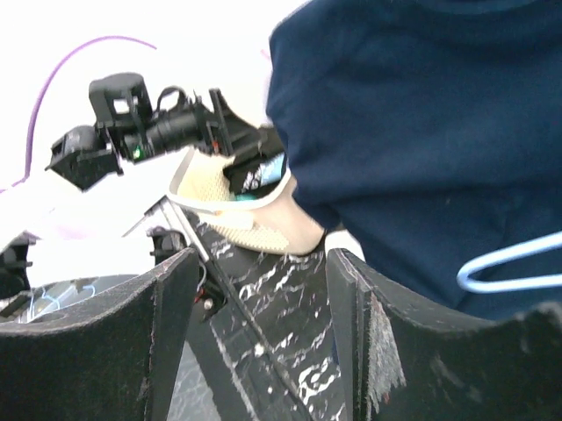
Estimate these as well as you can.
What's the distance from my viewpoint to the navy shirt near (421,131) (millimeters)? 298 millimeters
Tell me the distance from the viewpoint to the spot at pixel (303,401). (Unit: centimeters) 52.1 centimeters
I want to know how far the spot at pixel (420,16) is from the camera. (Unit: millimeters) 229 millimeters
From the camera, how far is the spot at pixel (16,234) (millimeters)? 480 millimeters
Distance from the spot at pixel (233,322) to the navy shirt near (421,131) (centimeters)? 49.5 centimeters
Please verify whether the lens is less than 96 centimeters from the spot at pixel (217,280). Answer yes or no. yes
